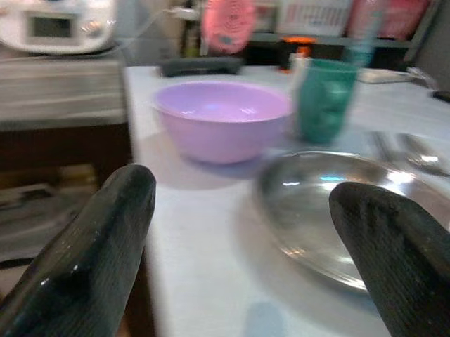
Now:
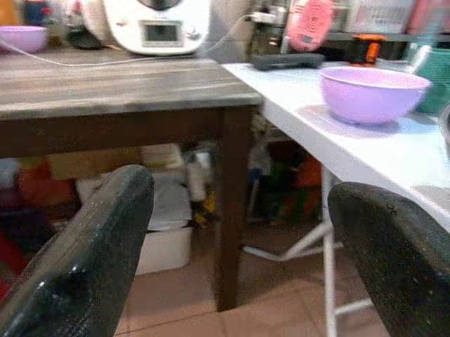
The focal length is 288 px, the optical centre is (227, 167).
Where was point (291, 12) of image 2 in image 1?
[207, 9]
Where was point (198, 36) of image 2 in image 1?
[99, 32]
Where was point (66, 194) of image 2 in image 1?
out of view
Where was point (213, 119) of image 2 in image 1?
[67, 142]
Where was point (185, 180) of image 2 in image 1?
hidden
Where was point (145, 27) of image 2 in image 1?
[31, 19]
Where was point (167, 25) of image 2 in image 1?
[60, 18]
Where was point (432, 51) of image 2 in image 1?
[310, 67]
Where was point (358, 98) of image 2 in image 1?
[187, 133]
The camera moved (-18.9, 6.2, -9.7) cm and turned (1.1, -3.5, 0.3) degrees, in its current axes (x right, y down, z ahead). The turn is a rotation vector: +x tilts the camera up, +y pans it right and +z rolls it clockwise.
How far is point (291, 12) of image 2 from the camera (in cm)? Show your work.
In image 1: (207, 9)
Lens distortion: small
With the camera's turn undone = (207, 9) rotated by (-1.1, 3.5, -0.3) degrees = (224, 17)
Disparity in x = 224 − 291 = -67 px
Pixels from centre = 224 − 227 = -3 px
Depth = (focal length × move right − pixels from centre × move ahead) / disparity = (288 × (-18.9) − (-3) × (-9.7)) / (-67) = (-5443.2 − 29.1) / (-67) = -5472.3 / (-67) = 81.7 cm
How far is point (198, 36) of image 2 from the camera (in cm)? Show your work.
In image 1: (99, 32)
Lens distortion: small
With the camera's turn undone = (99, 32) rotated by (-1.1, 3.5, -0.3) degrees = (120, 42)
Disparity in x = 120 − 198 = -78 px
Pixels from centre = 120 − 227 = -107 px
Depth = (focal length × move right − pixels from centre × move ahead) / disparity = (288 × (-18.9) − (-107) × (-9.7)) / (-78) = (-5443.2 − 1037.9) / (-78) = -6481.1 / (-78) = 83.1 cm
